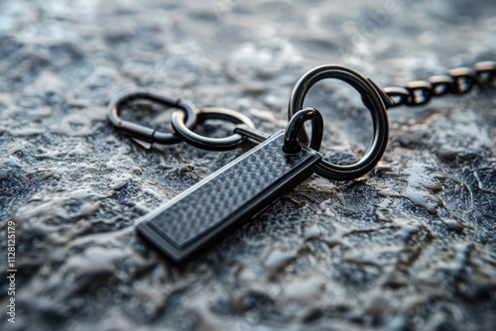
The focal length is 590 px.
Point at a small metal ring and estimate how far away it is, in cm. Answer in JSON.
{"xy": [369, 102], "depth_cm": 15.7}
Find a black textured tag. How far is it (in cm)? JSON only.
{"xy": [226, 198], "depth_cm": 13.6}
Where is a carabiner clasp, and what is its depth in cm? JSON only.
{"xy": [147, 132], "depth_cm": 16.2}
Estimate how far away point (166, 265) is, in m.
0.129
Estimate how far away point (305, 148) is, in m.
0.146
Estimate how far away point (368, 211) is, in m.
0.146
